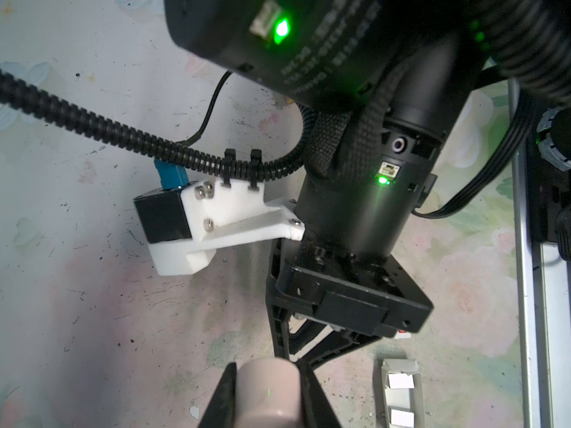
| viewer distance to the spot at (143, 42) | 12.9 inches |
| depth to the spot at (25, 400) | 8.9 inches |
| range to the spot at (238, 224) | 5.1 inches |
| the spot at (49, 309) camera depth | 9.8 inches |
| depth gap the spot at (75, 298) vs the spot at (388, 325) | 5.5 inches |
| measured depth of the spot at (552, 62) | 2.9 inches |
